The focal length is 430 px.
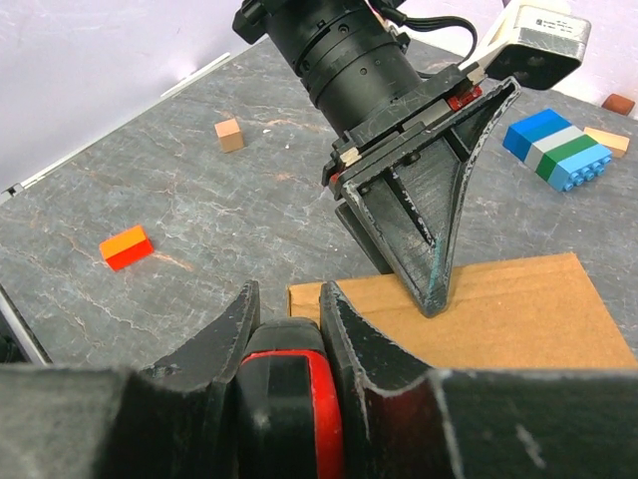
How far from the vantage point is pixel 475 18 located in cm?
67.4

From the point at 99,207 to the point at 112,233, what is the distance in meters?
0.054

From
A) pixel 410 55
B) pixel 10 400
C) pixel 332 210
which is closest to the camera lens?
pixel 10 400

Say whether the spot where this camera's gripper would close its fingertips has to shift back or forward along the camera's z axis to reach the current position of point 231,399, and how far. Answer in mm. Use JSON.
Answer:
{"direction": "back", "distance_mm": 74}

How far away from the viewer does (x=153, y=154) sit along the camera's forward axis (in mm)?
598

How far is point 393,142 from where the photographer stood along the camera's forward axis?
8.50 inches

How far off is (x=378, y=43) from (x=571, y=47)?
0.102m

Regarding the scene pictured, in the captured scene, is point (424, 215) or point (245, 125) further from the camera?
point (245, 125)

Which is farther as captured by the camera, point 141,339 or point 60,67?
point 60,67

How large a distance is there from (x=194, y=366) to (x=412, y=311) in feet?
0.571

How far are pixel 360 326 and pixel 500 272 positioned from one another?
0.159 metres

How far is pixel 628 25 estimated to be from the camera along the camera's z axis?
21.72 inches

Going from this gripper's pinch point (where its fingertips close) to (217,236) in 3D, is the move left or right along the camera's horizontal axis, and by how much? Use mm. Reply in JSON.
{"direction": "left", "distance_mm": 111}

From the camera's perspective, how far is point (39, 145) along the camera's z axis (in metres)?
0.643

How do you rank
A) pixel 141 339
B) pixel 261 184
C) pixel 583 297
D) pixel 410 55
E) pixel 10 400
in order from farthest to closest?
pixel 410 55 → pixel 261 184 → pixel 141 339 → pixel 583 297 → pixel 10 400

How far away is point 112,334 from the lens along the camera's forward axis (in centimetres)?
43.6

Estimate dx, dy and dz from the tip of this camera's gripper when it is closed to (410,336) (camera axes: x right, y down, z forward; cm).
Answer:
(5.5, 3.2, 6.9)

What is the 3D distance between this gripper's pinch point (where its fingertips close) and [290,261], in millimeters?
330

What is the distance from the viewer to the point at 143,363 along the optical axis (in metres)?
0.415

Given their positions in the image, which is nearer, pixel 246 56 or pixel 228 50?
pixel 246 56

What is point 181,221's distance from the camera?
0.522 m

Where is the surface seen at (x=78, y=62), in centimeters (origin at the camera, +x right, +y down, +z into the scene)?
(-35.9, -26.4, 62.2)

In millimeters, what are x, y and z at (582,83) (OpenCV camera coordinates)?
(370, -220, 622)

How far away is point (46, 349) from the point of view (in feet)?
1.410

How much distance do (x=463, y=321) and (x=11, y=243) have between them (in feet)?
1.790

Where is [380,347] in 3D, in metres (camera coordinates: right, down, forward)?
(0.012, 0.022, 0.089)

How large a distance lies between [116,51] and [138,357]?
493 mm
